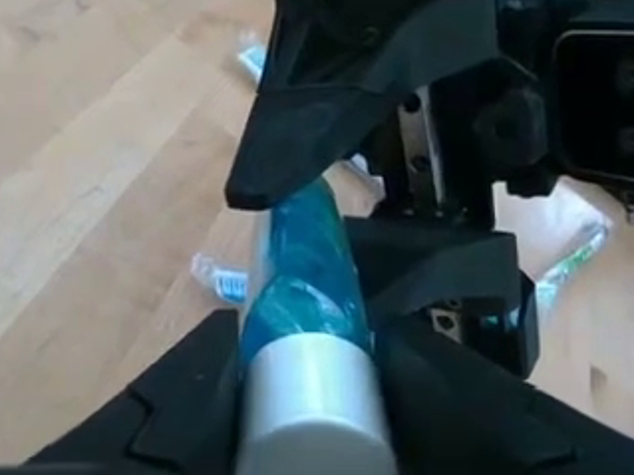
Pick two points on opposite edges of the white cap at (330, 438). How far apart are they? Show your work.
Physical size ≈ 1.8 cm
Opposite edges: (241, 438), (388, 438)
Apparent size = 388 - 241 = 147 px
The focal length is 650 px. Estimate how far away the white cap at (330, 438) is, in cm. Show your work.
Distance = focal length · physical size / apparent size = 650 · 1.8 / 147 = 8.0 cm
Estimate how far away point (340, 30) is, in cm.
16.8
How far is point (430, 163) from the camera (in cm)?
19.1
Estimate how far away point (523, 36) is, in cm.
17.4
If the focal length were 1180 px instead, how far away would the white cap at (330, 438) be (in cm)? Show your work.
Distance = focal length · physical size / apparent size = 1180 · 1.8 / 147 = 14.4 cm
